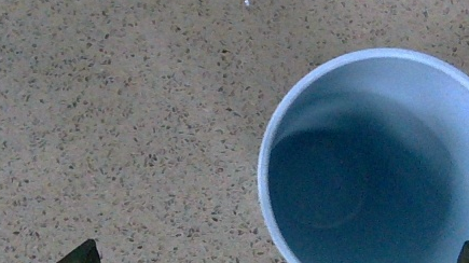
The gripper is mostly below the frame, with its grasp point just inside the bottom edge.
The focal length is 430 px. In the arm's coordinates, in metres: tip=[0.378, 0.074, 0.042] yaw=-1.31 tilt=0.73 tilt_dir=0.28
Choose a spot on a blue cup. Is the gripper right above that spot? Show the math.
Blue cup: at (359, 208)
Going straight down, the gripper lands at: (252, 255)
Gap right in the image: about 0.056 m
Gap up in the image: about 0.025 m
Image right, in the arm's axes = (cos(yaw), sin(yaw)) = (cos(-1.31), sin(-1.31)) = (0.258, -0.966)
Image up, in the arm's axes = (-sin(yaw), cos(yaw)) = (0.966, 0.258)
Move = gap right * image right + gap up * image up = 0.056 * (0.258, -0.966) + 0.025 * (0.966, 0.258) = (0.039, -0.048) m
New position = tip + move = (0.378, 0.074) + (0.039, -0.048) = (0.417, 0.026) m
Length of the move = sqrt(0.039^2 + (-0.048)^2) = 0.062 m
Lined up (within 0.02 m)? 0.062 >= 0.02, so no
